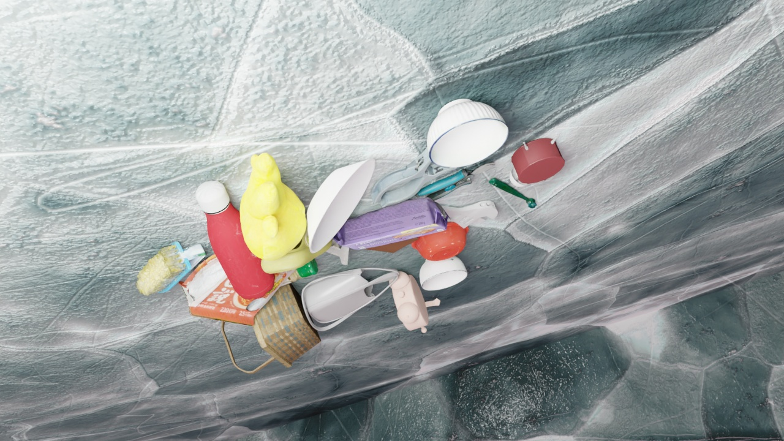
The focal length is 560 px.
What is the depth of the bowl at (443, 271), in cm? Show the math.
Edge pixels: (419, 276), (467, 270)
Real size across the line of sight ≈ 11.5 cm
Size in pixels = √((467 - 419)² + (276 - 270)²) = 48 px
Depth = focal length × real size / size in pixels = 560 × 11.5 / 48 = 134.2 cm
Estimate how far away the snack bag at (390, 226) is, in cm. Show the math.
Edge pixels: (334, 240), (444, 211)
Real size across the line of sight ≈ 20.4 cm
Size in pixels = √((444 - 334)² + (240 - 211)²) = 114 px
Depth = focal length × real size / size in pixels = 560 × 20.4 / 114 = 100.2 cm
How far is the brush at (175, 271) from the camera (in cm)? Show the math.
Edge pixels: (143, 294), (200, 243)
Real size across the line of sight ≈ 13.6 cm
Size in pixels = √((200 - 143)² + (294 - 243)²) = 76 px
Depth = focal length × real size / size in pixels = 560 × 13.6 / 76 = 100.2 cm
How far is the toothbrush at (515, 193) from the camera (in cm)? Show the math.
Edge pixels: (490, 178), (536, 206)
Real size across the line of sight ≈ 10.5 cm
Size in pixels = √((536 - 490)² + (206 - 178)²) = 54 px
Depth = focal length × real size / size in pixels = 560 × 10.5 / 54 = 108.9 cm
